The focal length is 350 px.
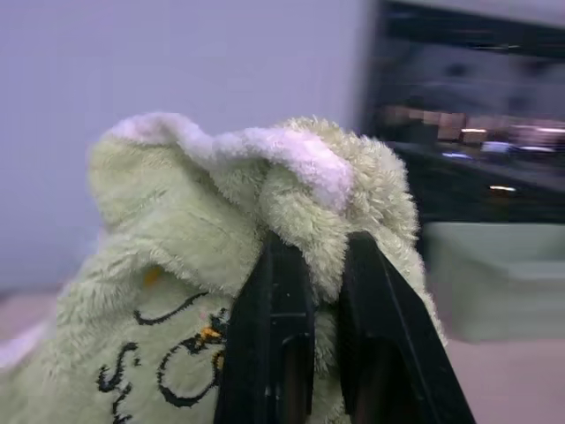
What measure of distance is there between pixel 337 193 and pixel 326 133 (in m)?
0.021

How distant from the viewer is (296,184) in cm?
8.1

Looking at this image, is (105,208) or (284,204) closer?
(284,204)

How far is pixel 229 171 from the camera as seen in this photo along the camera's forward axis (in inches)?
3.77

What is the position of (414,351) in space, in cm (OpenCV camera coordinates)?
(2.3, 2.4, 6.0)

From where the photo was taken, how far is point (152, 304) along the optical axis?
0.336ft

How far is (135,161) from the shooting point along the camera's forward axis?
0.132 meters

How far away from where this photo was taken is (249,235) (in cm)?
9.8

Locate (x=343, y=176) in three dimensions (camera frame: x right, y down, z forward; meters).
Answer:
(0.014, -0.009, 0.081)

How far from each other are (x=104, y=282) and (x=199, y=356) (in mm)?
35

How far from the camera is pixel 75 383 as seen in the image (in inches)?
3.79

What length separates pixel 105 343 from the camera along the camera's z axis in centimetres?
9.9

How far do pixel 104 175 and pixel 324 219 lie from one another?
3.74 inches

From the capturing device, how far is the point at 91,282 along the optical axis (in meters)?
0.099

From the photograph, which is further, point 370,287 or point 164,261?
point 164,261

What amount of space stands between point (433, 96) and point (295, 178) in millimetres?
913

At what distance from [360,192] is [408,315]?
0.034 m

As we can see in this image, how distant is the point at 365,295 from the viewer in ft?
0.217

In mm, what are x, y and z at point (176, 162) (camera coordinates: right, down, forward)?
(-38, -18, 124)
